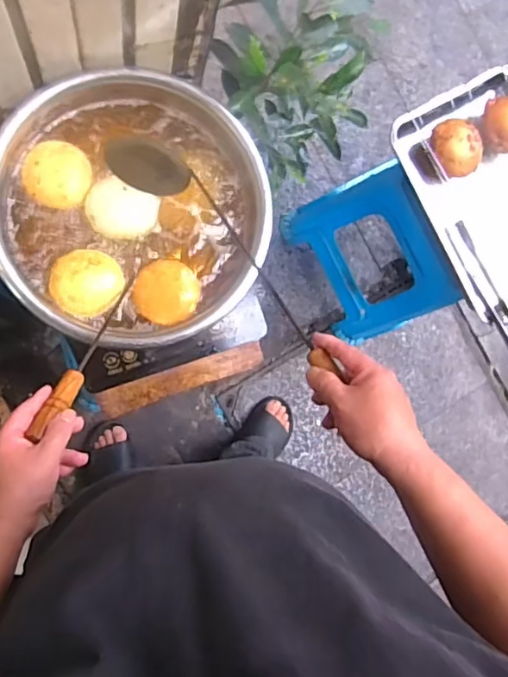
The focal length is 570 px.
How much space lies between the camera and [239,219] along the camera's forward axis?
778 mm

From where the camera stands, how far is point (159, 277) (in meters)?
0.736

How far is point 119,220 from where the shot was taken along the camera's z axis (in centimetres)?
72.7

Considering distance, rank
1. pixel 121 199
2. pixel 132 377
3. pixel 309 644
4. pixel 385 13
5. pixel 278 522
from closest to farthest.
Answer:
pixel 309 644, pixel 278 522, pixel 121 199, pixel 132 377, pixel 385 13

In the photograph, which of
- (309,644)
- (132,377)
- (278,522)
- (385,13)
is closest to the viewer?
(309,644)

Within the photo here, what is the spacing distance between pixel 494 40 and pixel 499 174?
2.737 feet

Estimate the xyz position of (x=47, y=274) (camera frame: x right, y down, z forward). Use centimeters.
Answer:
(-26.3, -8.1, 71.5)

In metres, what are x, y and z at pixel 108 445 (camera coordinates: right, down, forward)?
(-0.324, 0.236, 1.257)

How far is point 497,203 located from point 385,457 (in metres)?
0.701

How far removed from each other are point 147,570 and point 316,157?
127.6 centimetres

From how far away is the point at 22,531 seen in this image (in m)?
0.500

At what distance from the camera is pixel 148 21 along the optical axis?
25.64 inches

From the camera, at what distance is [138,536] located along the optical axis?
0.327 m

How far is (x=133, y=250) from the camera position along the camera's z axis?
28.97 inches

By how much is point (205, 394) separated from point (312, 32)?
0.792 meters

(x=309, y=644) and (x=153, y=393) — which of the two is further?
(x=153, y=393)

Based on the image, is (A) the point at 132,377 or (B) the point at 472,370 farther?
(B) the point at 472,370

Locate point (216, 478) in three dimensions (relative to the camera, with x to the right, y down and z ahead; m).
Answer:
(-0.026, 0.094, 0.384)

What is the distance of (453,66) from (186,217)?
45.12 inches

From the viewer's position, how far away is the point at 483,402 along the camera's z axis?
1520mm

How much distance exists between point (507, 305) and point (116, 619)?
0.866 metres

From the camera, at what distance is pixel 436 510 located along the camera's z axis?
445 millimetres

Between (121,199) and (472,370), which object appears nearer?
(121,199)
